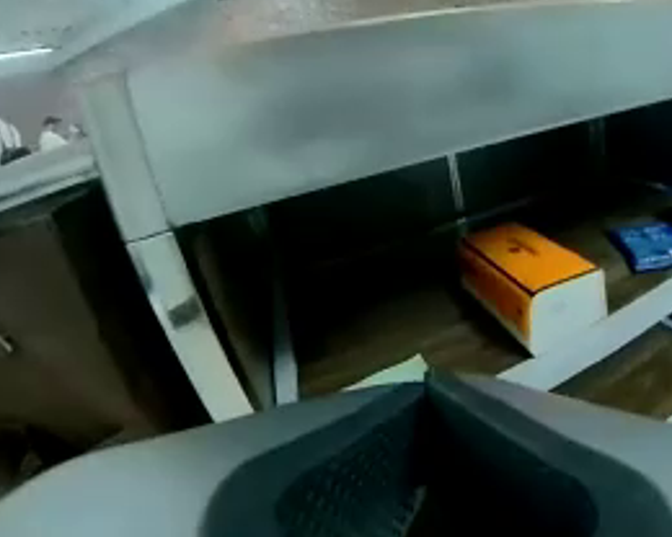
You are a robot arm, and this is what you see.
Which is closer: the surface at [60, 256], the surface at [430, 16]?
The surface at [430, 16]
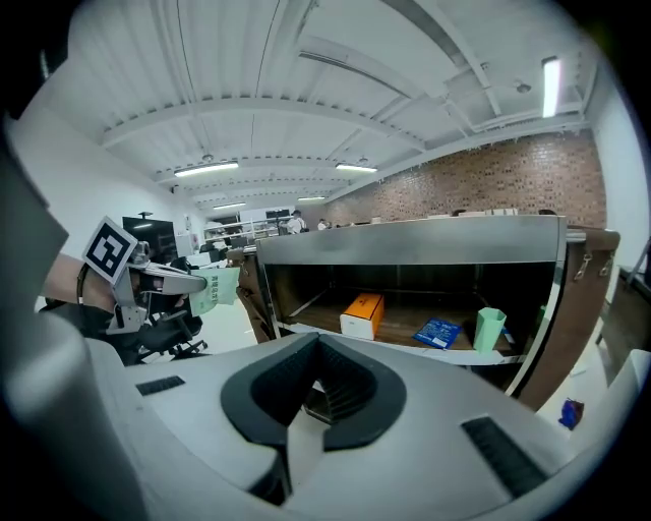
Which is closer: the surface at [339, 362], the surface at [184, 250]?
The surface at [339, 362]
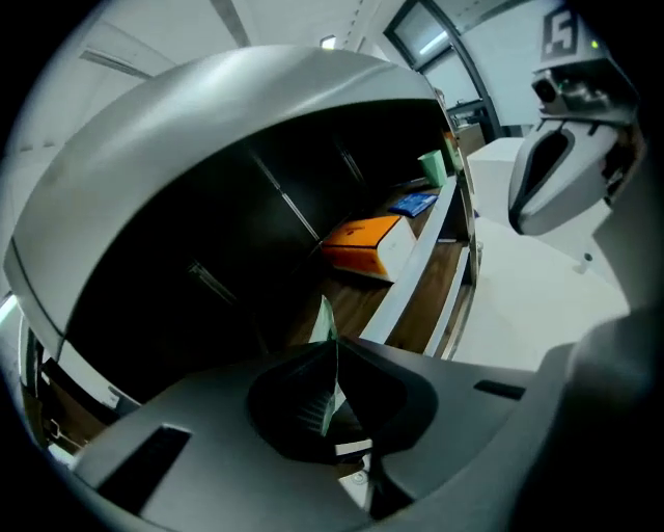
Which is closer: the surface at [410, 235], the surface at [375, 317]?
The surface at [375, 317]
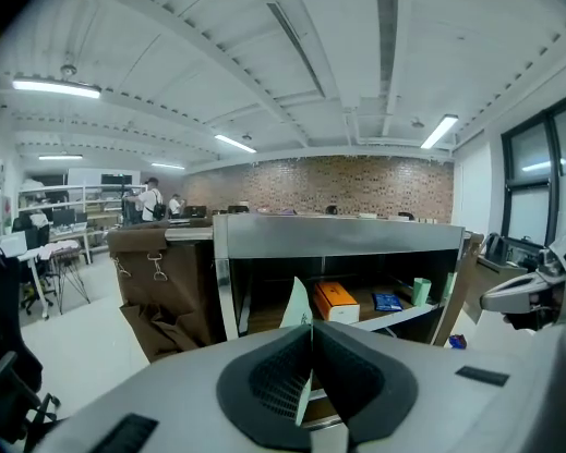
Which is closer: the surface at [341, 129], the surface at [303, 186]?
The surface at [341, 129]
